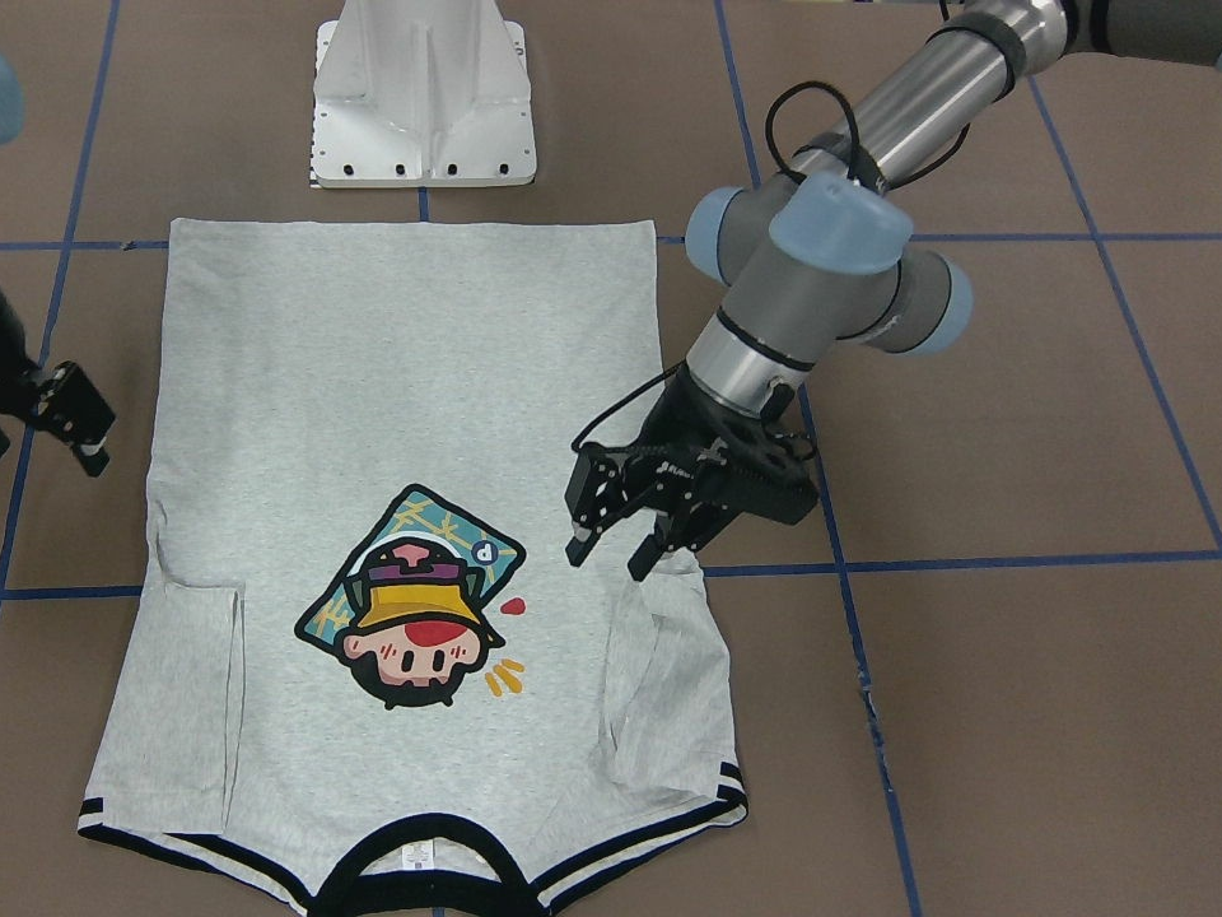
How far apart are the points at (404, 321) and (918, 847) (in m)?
0.697
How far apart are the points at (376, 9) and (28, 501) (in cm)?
60.8
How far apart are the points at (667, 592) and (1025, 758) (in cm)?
34.9
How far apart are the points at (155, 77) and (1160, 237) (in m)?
1.239
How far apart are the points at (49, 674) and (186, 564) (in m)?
0.149
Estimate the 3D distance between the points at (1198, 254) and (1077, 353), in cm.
24.5
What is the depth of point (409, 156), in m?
1.028
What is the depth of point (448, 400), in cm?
91.5
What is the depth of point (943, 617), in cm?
84.4
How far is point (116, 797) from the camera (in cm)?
72.7
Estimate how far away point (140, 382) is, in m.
0.906
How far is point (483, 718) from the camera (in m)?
0.781
